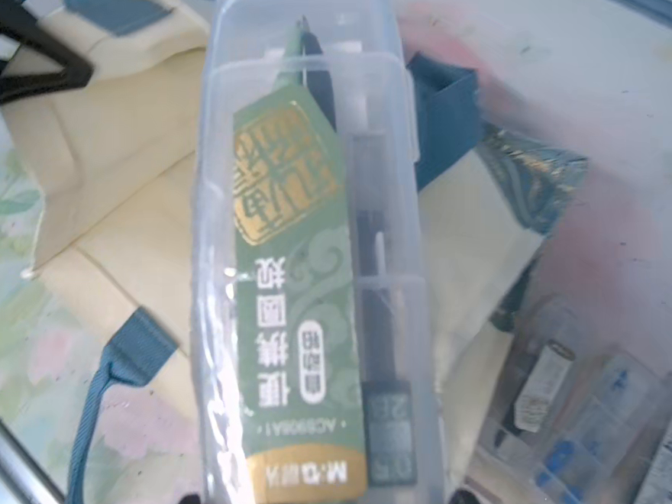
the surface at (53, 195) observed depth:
300 millimetres
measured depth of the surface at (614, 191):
506 millimetres
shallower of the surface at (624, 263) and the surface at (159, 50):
the surface at (159, 50)
